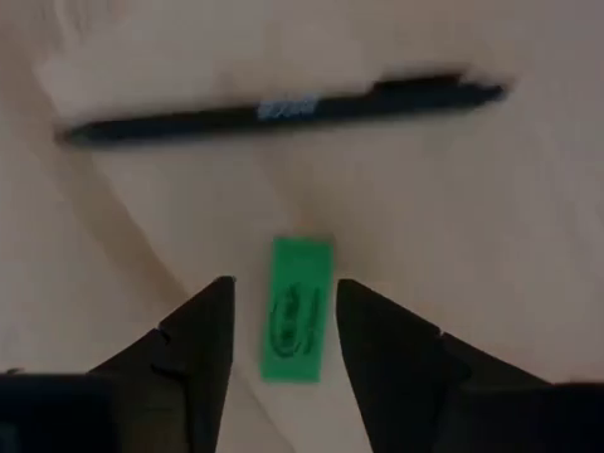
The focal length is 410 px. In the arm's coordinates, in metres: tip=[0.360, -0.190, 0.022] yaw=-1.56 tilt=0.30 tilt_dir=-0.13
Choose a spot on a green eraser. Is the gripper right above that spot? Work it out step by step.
Green eraser: at (298, 308)
Going straight down, the gripper lands at: (282, 281)
Offset right in the image ≈ 0.006 m
Offset up in the image ≈ -0.010 m
Image right, in the arm's axes = (cos(yaw), sin(yaw)) = (cos(-1.56), sin(-1.56)) = (0.011, -1.000)
Image up, in the arm's axes = (-sin(yaw), cos(yaw)) = (1.000, 0.011)
Move = offset right × image right + offset up × image up = 0.006 × (0.011, -1.000) + (-0.010) × (1.000, 0.011) = (-0.010, -0.006) m
Goal = tip + move = (0.360, -0.190) + (-0.010, -0.006) = (0.350, -0.196) m
Distance to move = √((-0.010)² + (-0.006)²) = 0.012 m
Lined up (within 0.02 m)? 0.012 < 0.02, so yes
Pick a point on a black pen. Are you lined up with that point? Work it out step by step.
Black pen: at (278, 112)
Going straight down, the gripper lands at: (282, 281)
Offset right in the image ≈ -0.001 m
Offset up in the image ≈ 0.056 m
Image right, in the arm's axes = (cos(yaw), sin(yaw)) = (cos(-1.56), sin(-1.56)) = (0.011, -1.000)
Image up, in the arm's axes = (-sin(yaw), cos(yaw)) = (1.000, 0.011)
Move = offset right × image right + offset up × image up = -0.001 × (0.011, -1.000) + 0.056 × (1.000, 0.011) = (0.056, 0.002) m
Goal = tip + move = (0.360, -0.190) + (0.056, 0.002) = (0.416, -0.188) m
Distance to move = √(0.056² + 0.002²) = 0.056 m
Lined up (within 0.02 m)? 0.056 ≥ 0.02, so no
